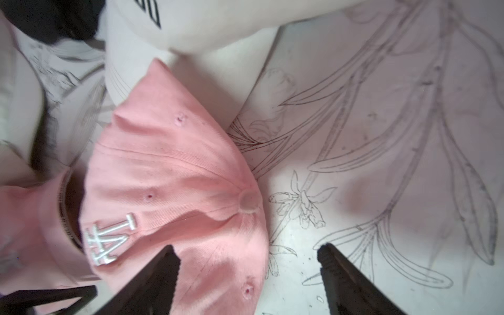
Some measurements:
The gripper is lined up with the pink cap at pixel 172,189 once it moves fifty-two millimetres left and fourteen millimetres up.
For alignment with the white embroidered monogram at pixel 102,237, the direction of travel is left.
